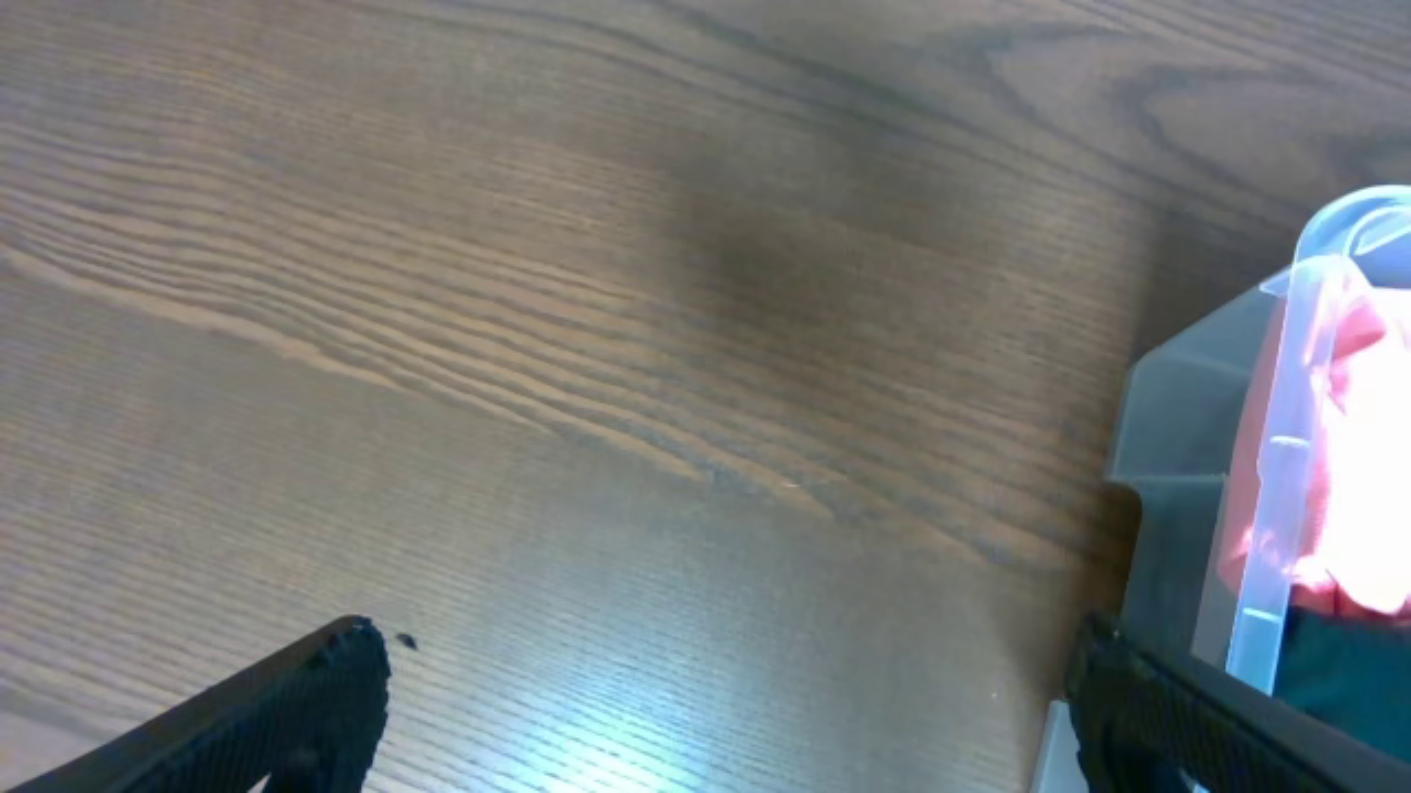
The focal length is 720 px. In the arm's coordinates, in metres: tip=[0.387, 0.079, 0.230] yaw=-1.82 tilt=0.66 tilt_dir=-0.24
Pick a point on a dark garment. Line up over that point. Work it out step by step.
Dark garment: pixel (1345, 659)
Spot straight below the gripper: (707, 574)
Error right in the picture: about 0.175 m
Error up in the picture: about -0.015 m
Picture right, in the arm's axes = (cos(yaw), sin(yaw)) = (cos(-1.82), sin(-1.82)) = (-0.247, -0.969)
Picture up, in the arm's axes = (-sin(yaw), cos(yaw)) = (0.969, -0.247)
Move = error right * picture right + error up * picture up = 0.175 * (-0.247, -0.969) + (-0.015) * (0.969, -0.247) = (-0.058, -0.166) m
Target = tip + move = (0.387, 0.079) + (-0.058, -0.166) = (0.329, -0.087) m
Length of the move = sqrt((-0.058)^2 + (-0.166)^2) = 0.176 m
Lined up before the move (within 0.02 m)? 0.176 >= 0.02, so no
